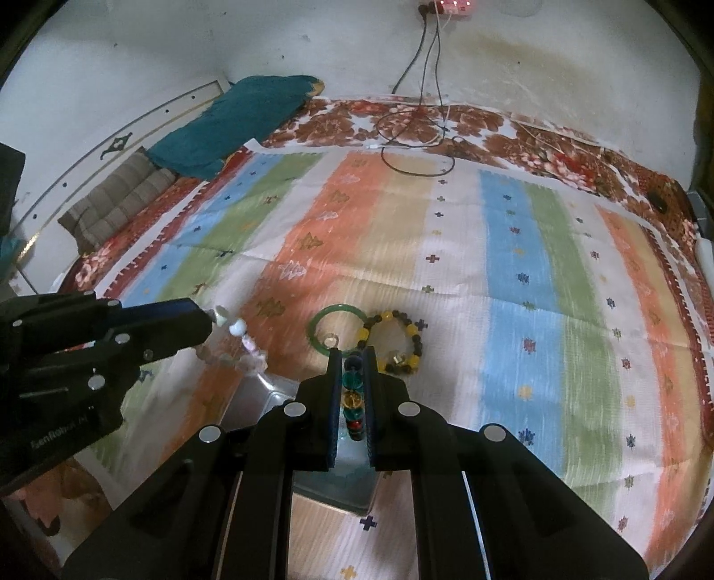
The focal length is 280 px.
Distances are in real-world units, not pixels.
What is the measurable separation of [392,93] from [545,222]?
0.716 meters

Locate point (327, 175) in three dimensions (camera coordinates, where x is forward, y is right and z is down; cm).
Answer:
(55.9, -6.3, -25.5)

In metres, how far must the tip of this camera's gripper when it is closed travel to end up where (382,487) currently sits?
0.166

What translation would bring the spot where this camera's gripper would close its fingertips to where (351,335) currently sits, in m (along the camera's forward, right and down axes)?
(0.189, -0.006, 0.014)

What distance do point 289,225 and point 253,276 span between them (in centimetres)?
12.3

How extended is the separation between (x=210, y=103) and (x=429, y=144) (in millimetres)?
936

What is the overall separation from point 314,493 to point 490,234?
17.23 inches

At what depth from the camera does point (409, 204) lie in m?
0.474

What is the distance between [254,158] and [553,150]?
2.917ft

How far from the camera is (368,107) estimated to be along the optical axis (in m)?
0.785

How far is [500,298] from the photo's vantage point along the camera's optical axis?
32.9 centimetres

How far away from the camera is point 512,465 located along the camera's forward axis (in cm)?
5.1

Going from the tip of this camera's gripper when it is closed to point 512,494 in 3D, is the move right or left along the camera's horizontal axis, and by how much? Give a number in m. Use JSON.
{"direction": "right", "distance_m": 0.035}

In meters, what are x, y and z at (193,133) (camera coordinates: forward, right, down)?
(0.641, -0.511, -0.498)

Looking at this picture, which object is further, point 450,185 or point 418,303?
point 450,185

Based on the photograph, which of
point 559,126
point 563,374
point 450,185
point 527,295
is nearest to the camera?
point 563,374

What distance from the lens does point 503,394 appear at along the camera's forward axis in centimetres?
25.3

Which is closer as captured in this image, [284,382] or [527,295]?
[284,382]

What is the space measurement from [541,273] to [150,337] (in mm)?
455

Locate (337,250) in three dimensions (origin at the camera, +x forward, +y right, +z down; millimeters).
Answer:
(408, -28, -63)

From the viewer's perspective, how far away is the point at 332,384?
9.2 cm

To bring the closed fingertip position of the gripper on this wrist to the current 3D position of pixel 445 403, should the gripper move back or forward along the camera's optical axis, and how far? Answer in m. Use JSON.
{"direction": "forward", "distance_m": 0.126}

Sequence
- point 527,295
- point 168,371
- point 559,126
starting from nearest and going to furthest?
point 168,371 → point 527,295 → point 559,126

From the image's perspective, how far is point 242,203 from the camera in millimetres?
526

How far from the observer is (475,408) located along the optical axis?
247mm

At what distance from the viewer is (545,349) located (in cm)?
27.7

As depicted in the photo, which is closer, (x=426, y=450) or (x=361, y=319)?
(x=426, y=450)
